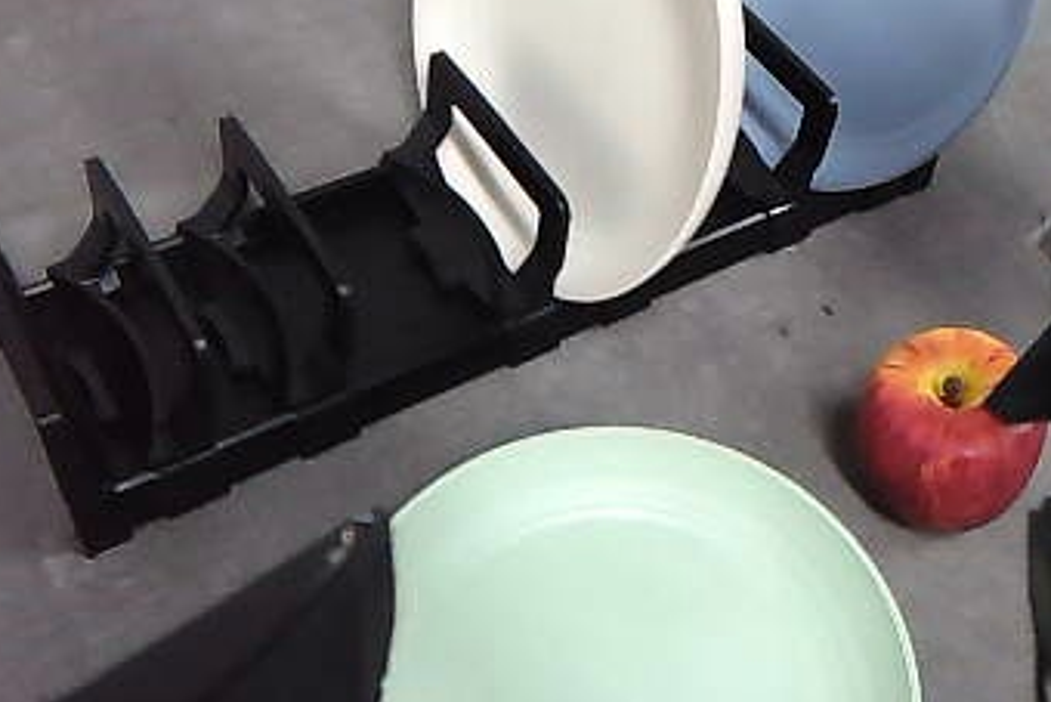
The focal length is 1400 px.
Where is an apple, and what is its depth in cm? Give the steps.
Location: (944, 459)
Opposite edges: (907, 337), (983, 520)
Size in the image = √((983 - 907)² + (520 - 337)²) = 198 px
Real size ≈ 7.5 cm
Depth = focal length × real size / size in the image = 1400 × 7.5 / 198 = 53.0 cm
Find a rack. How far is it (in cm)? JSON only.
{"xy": [202, 357], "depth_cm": 47.9}
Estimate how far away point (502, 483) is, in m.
0.514
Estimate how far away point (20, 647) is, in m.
0.471
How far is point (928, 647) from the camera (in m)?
0.518
